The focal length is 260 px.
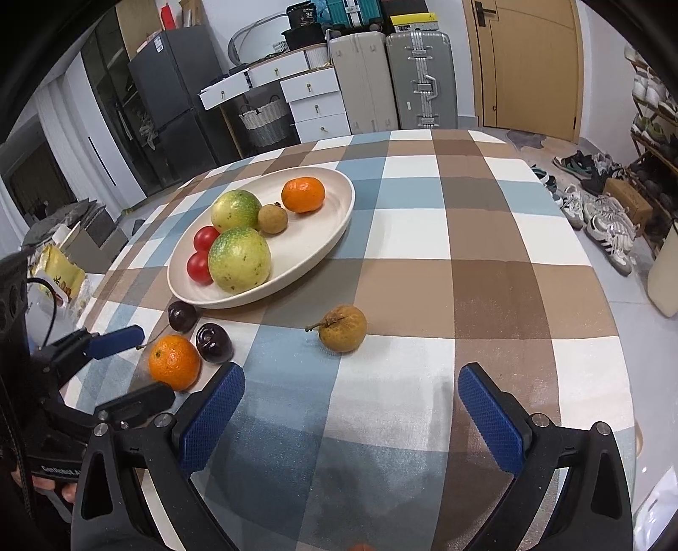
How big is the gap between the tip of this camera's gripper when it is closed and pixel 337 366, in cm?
2.1

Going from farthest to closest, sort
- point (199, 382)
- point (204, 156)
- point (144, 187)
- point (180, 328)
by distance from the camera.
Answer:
point (144, 187) → point (204, 156) → point (180, 328) → point (199, 382)

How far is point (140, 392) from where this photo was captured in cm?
10.1

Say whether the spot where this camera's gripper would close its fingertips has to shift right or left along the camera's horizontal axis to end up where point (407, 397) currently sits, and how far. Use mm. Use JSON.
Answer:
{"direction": "right", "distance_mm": 28}

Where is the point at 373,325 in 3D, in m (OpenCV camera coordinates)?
(0.013, 0.019, 0.160)

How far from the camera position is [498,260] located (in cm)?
16.9

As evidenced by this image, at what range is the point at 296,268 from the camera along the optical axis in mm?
165

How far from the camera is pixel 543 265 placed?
0.513 feet

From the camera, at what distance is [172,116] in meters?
1.29

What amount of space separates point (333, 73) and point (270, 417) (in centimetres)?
160.9

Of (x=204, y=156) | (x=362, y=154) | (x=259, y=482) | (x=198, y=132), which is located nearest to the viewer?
(x=259, y=482)

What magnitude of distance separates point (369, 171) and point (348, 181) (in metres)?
0.09

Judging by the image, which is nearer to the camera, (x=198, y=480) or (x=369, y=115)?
(x=198, y=480)

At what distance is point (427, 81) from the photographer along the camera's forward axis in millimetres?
992

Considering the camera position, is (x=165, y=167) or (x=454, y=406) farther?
(x=165, y=167)

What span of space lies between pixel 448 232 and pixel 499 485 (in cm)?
18.1

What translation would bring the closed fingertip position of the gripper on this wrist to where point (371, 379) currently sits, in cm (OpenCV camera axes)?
(1.0, 1.1, 0.9)

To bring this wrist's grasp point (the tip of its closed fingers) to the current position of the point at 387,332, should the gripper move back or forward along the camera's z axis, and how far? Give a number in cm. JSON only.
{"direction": "forward", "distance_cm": 2.5}

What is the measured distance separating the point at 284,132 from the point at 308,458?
1880 mm

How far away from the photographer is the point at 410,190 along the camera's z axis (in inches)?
9.63

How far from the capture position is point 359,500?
98mm

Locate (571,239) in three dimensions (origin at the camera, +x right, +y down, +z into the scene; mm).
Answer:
(194, -48, 164)

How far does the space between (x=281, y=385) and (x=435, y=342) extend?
0.10 m

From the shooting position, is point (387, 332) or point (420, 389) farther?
point (387, 332)

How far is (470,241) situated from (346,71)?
1.48 m

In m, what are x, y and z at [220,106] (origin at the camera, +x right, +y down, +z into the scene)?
(-0.956, -1.360, 1.343)

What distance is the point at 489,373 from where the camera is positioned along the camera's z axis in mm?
124
